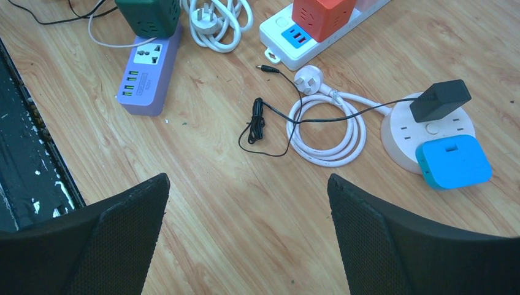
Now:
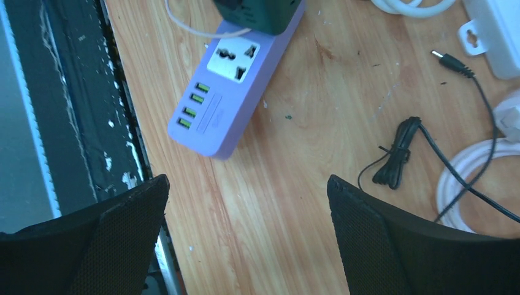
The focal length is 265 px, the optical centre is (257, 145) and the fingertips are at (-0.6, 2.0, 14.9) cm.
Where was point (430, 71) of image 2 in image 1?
[259, 76]
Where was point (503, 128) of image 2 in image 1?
[301, 89]
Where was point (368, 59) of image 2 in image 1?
[224, 79]
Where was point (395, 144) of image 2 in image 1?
[253, 115]
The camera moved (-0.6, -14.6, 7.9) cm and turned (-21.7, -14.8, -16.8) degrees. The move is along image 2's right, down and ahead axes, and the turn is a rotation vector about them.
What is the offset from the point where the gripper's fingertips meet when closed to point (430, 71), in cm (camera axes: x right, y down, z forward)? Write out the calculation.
Match in image 1: (259, 76)
Lens distortion: small
With the camera's turn undone = (259, 76) rotated by (21.7, 14.8, 16.8) degrees = (380, -40)
Parallax in y = -40 - 71 = -111 px
Pixels from centre = -40 - 145 = -185 px
Depth = (focal length * move down - pixels from centre * move ahead) / parallax = (265 * (-14.6) - (-185) * 7.9) / (-111) = (-3869 - (-1461.5)) / (-111) = -2407.5 / (-111) = 21.7 cm
Right of the camera: about 14.4 cm
Down from the camera: about -6.1 cm
From the fingertips = (right, down, depth) - fingertips = (14.4, -6.1, 21.7) - (-0.6, 2.0, 14.9) = (15.0, -8.1, 6.8) cm
Between the fingers? no
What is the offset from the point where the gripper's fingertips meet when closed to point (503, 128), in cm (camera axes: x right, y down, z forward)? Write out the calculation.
Match in image 1: (301, 89)
Lens distortion: small
With the camera's turn undone = (301, 89) rotated by (21.7, 14.8, 16.8) degrees = (427, -10)
Parallax in y = -10 - 128 = -138 px
Pixels from centre = -10 - 145 = -155 px
Depth = (focal length * move down - pixels from centre * move ahead) / parallax = (265 * (-14.6) - (-155) * 7.9) / (-138) = (-3869 - (-1224.5)) / (-138) = -2644.5 / (-138) = 19.2 cm
Right of the camera: about 18.1 cm
Down from the camera: about -1.3 cm
From the fingertips = (right, down, depth) - fingertips = (18.1, -1.3, 19.2) - (-0.6, 2.0, 14.9) = (18.7, -3.3, 4.3) cm
Between the fingers? no
